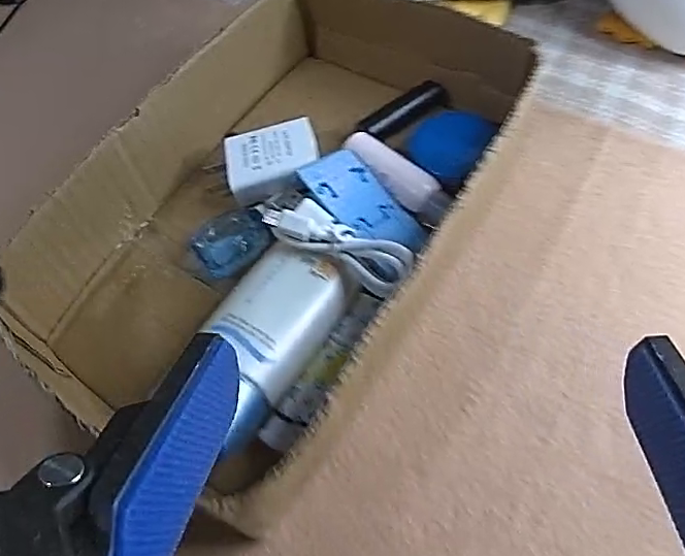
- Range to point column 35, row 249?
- 289 millimeters
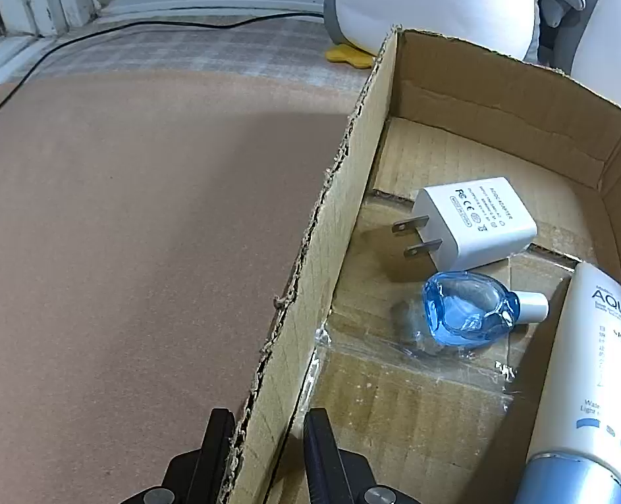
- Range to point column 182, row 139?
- 228 millimeters
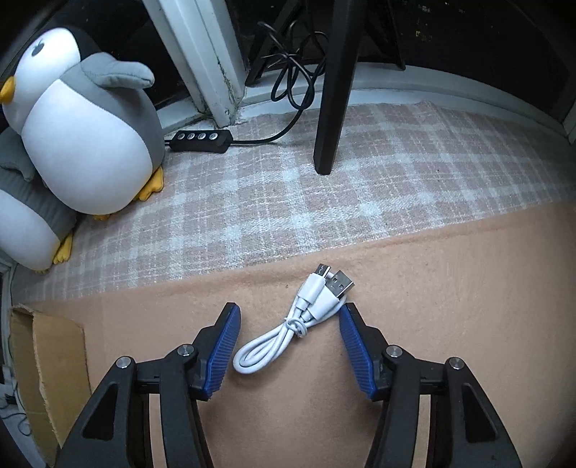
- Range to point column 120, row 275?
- 154 millimeters
